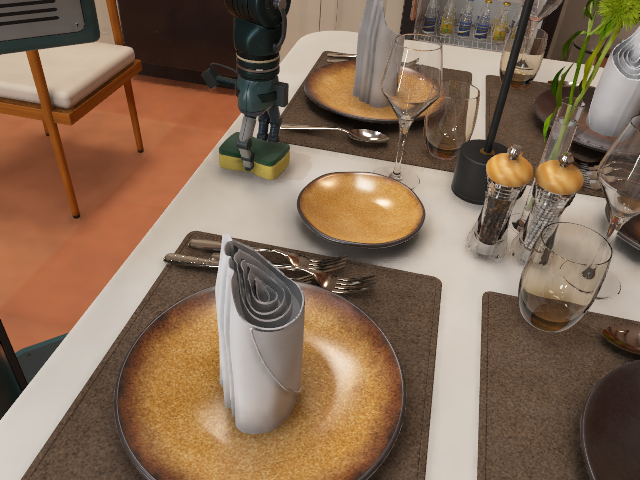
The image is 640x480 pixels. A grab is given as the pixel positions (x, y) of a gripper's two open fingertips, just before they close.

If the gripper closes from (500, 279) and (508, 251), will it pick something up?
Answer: No

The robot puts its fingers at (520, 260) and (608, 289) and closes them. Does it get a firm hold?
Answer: Yes

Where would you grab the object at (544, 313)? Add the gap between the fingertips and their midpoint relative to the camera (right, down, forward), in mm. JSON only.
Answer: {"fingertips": [[519, 259], [603, 294]], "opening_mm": 88, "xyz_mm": [248, 38, 588]}

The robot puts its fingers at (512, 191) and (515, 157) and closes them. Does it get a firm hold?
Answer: Yes

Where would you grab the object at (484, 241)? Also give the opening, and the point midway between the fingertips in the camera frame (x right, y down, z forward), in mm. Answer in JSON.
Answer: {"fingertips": [[484, 160], [530, 184]], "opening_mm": 65, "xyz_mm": [218, -79, 664]}

